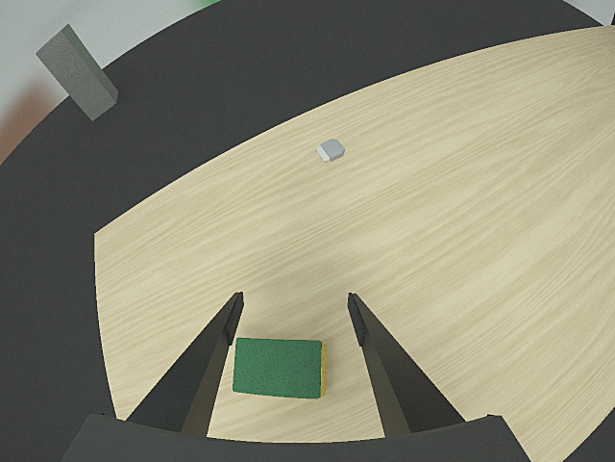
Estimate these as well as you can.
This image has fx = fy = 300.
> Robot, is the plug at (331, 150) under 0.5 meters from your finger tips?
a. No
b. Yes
b
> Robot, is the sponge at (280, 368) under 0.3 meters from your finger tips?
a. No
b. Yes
b
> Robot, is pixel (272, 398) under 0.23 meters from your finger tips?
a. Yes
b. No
a
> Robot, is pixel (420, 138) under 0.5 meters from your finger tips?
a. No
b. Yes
b
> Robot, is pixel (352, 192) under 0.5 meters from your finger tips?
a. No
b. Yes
b
